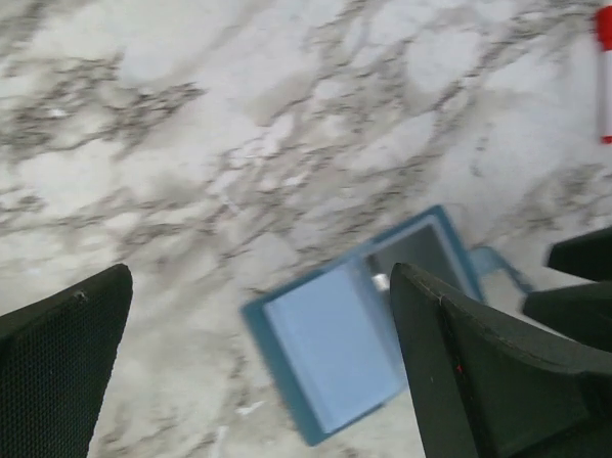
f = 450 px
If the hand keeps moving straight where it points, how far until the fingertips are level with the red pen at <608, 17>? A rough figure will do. about 25cm
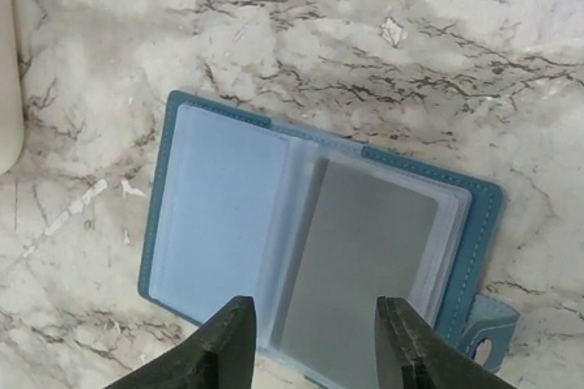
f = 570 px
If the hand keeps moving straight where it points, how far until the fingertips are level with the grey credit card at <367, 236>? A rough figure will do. about 6cm
